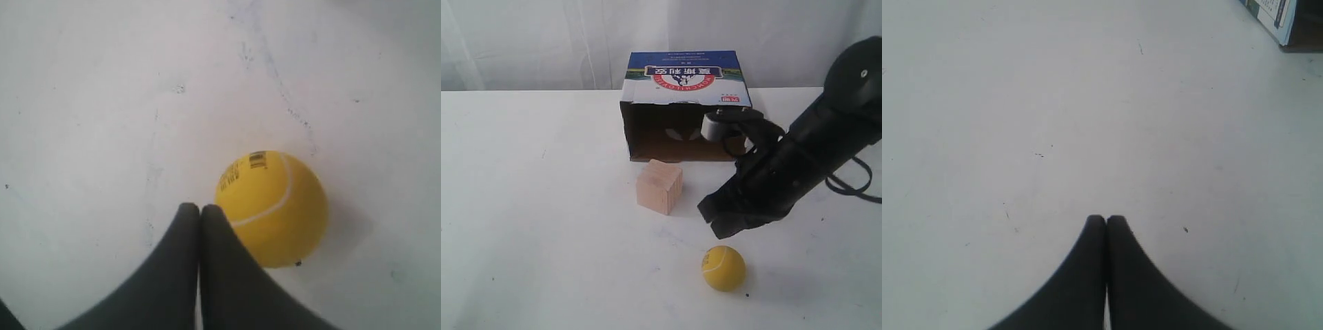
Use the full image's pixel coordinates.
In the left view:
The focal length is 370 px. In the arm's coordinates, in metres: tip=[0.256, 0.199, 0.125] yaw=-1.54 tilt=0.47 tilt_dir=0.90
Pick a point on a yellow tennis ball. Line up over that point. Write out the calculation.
Yellow tennis ball: pixel (273, 207)
Going straight down, the gripper lands at: (236, 200)
Gap right in the picture ≈ 0.016 m
Gap up in the picture ≈ 0.000 m
Picture right, in the arm's axes = (cos(yaw), sin(yaw)) = (cos(-1.54), sin(-1.54)) = (0.031, -1.000)
Picture up, in the arm's axes = (-sin(yaw), cos(yaw)) = (1.000, 0.031)
Move = gap right × picture right + gap up × picture up = 0.016 × (0.031, -1.000) + 0.000 × (1.000, 0.031) = (0.000, -0.016) m
New position = tip + move = (0.256, 0.199) + (0.000, -0.016) = (0.256, 0.183) m
Length of the move = √(0.000² + (-0.016)²) = 0.016 m
Lined up to begin with (within 0.02 m)? 0.016 < 0.02, so yes
